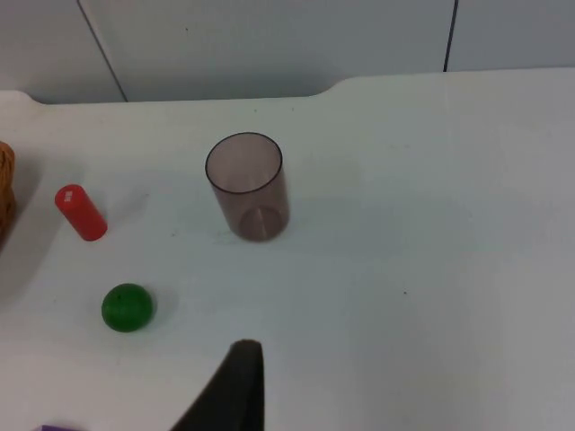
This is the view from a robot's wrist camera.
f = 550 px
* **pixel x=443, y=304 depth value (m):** 0.493
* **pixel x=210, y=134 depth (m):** 0.651
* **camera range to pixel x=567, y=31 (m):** 0.601
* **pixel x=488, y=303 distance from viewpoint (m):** 0.489
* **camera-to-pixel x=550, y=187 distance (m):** 0.551
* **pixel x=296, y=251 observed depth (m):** 0.544
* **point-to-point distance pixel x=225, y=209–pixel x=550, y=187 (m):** 0.323
